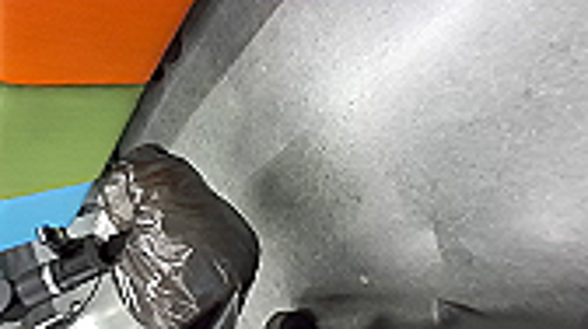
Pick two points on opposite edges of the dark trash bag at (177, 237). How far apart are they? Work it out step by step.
Real span ≈ 18.6 cm
Edges: (128, 245), (245, 226)
Apparent span = √((245 - 128)² + (245 - 226)²) = 119 px
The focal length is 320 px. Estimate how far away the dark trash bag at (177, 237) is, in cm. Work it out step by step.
Depth = focal length · real span / apparent span = 320 · 18.6 / 119 = 50.0 cm
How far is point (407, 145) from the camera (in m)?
0.55
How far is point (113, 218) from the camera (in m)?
0.54
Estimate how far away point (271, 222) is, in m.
0.80
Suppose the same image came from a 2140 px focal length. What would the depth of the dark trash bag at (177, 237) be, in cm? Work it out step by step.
Depth = focal length · real span / apparent span = 2140 · 18.6 / 119 = 334.5 cm
